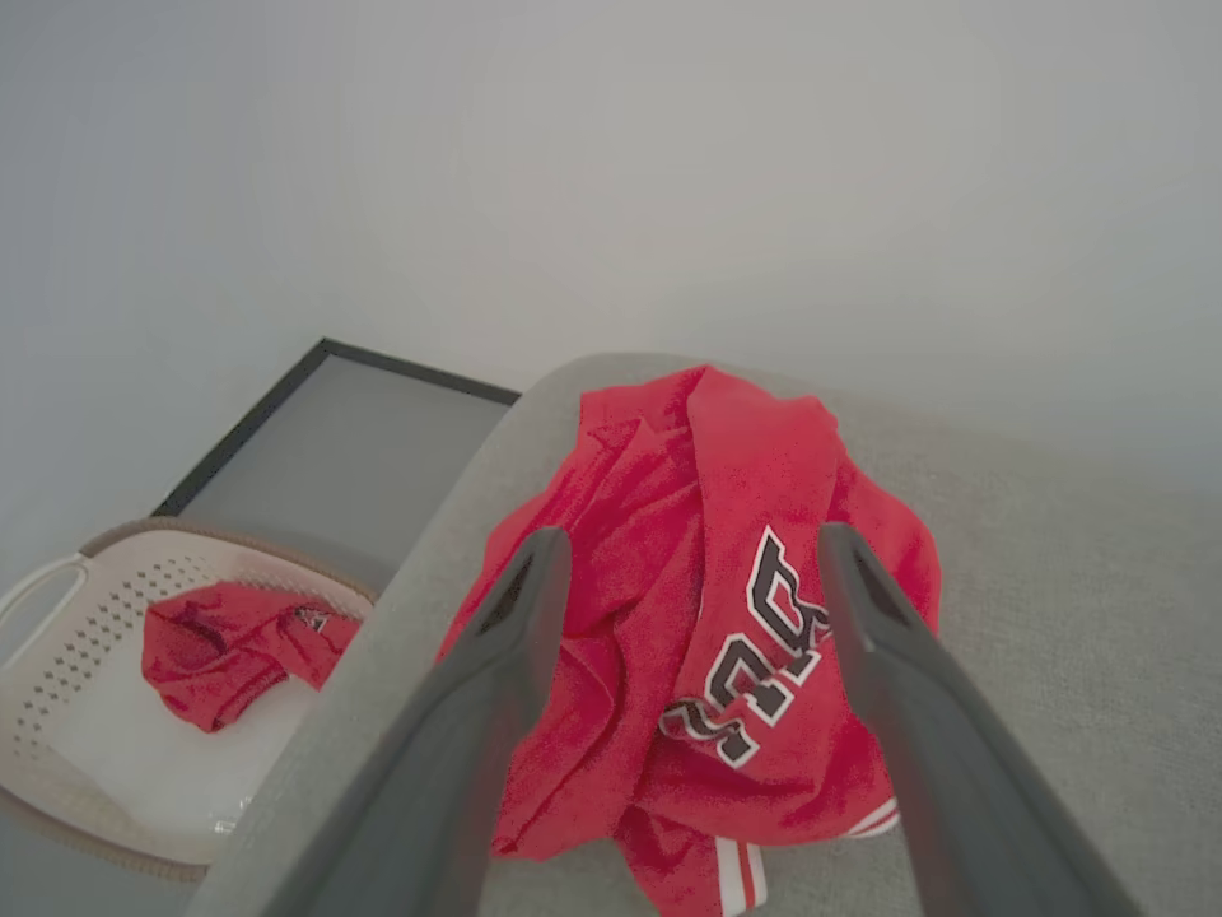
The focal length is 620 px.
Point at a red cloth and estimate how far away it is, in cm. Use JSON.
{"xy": [696, 755], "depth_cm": 19.8}
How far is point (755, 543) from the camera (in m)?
0.216
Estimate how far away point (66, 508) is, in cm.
56.5
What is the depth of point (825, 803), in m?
0.186
